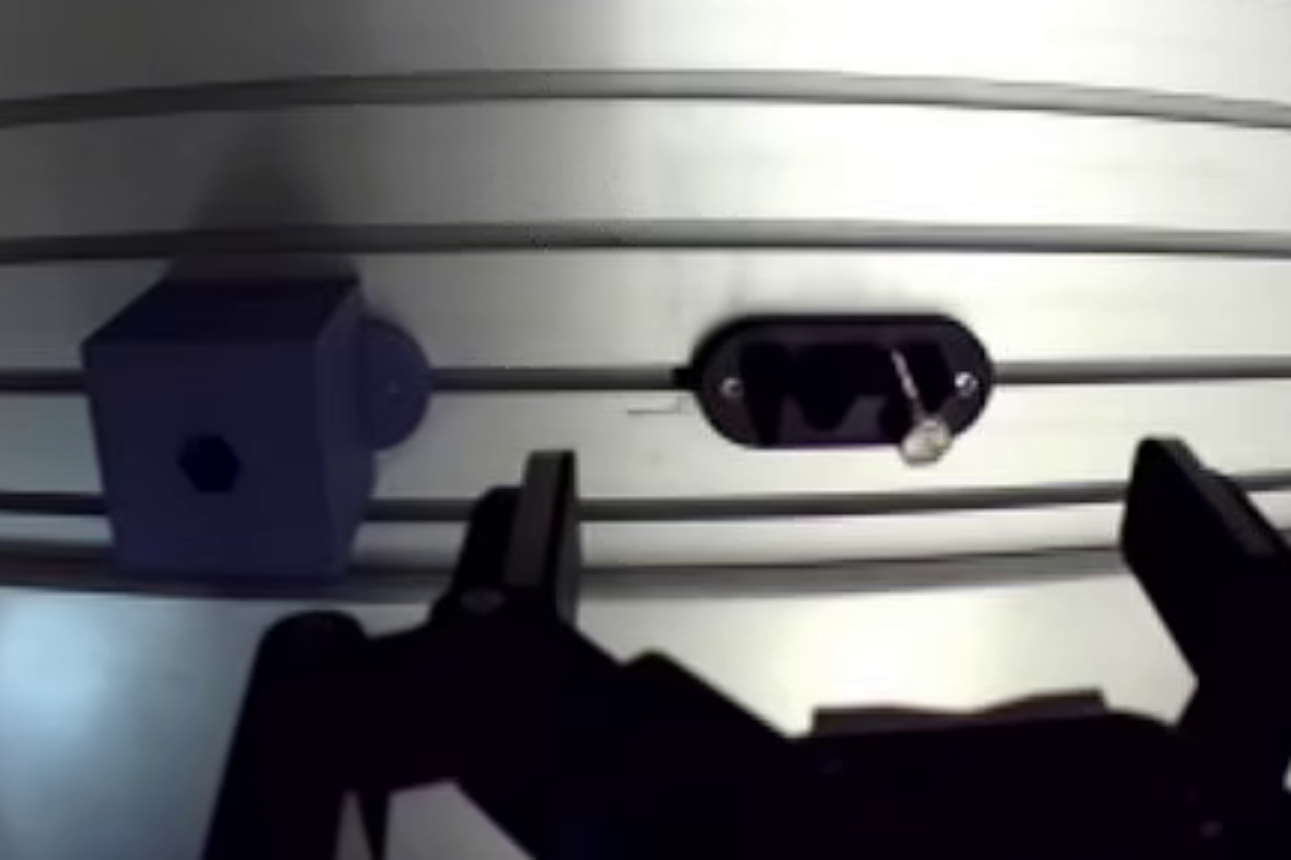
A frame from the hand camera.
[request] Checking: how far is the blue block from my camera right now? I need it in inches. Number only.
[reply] 12
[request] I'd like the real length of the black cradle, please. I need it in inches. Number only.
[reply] 4
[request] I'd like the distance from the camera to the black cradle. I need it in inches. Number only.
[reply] 15
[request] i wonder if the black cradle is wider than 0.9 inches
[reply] yes
